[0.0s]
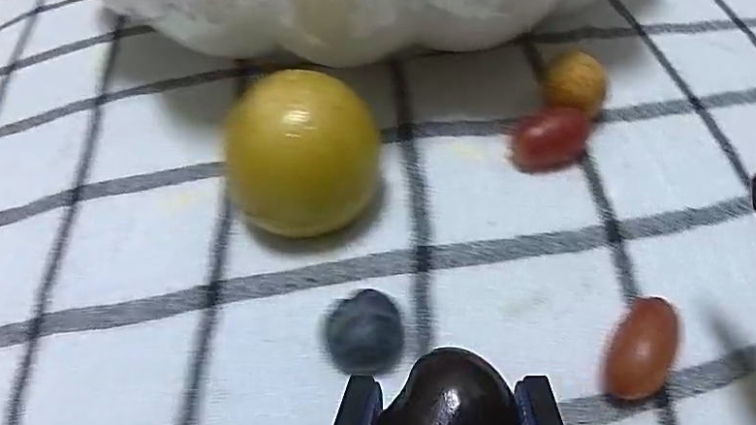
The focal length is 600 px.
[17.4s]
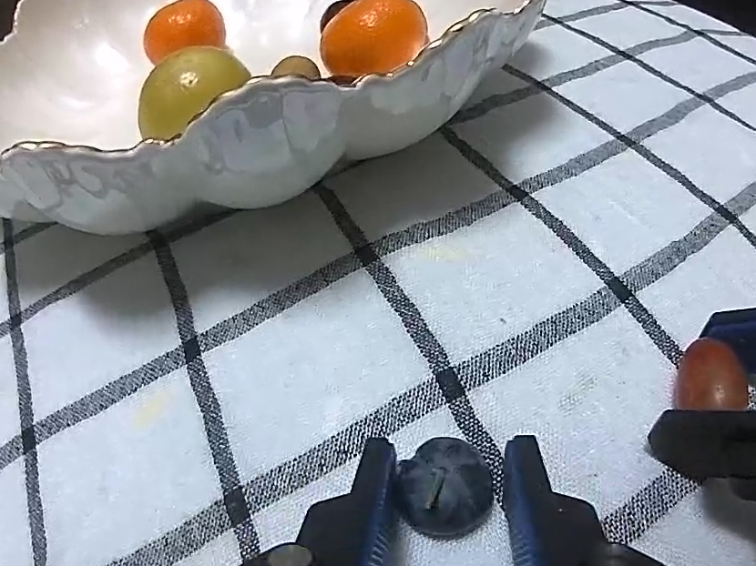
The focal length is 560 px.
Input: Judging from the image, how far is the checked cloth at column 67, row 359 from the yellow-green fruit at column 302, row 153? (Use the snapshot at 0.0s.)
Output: I'd say 9.3 centimeters.
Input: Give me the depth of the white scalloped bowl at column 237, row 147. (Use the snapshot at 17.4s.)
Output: It's roughly 12.6 centimeters from the lens.
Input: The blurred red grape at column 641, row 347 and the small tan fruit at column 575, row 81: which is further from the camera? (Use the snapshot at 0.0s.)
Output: That would be the small tan fruit.
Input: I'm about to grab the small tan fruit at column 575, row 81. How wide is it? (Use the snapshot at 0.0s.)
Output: That'd be about 2.3 centimeters.
